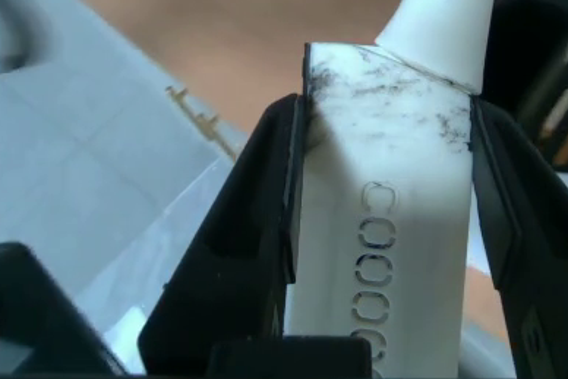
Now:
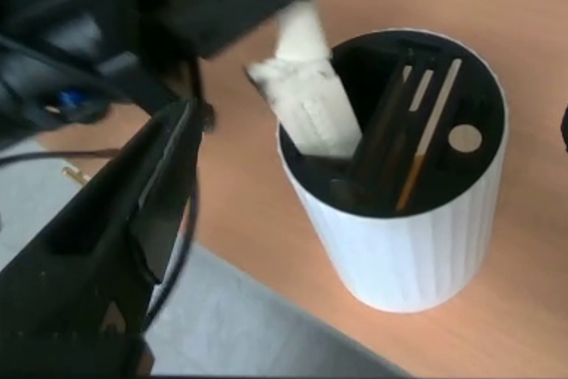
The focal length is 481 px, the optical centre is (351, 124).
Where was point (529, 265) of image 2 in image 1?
out of view
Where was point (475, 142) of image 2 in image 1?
out of view
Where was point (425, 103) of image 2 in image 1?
out of view
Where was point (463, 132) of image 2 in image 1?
out of view
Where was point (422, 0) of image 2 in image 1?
out of view
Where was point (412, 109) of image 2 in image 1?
out of view
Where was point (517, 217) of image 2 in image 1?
out of view
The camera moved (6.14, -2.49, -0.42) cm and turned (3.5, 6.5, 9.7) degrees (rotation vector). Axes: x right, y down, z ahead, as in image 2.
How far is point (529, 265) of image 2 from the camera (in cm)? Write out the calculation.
Same point in image 1: out of view, so can't triangulate
Depth by eye ≈ 44.4 cm
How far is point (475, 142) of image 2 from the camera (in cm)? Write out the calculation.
Same point in image 1: out of view, so can't triangulate
Depth by eye ≈ 29.9 cm
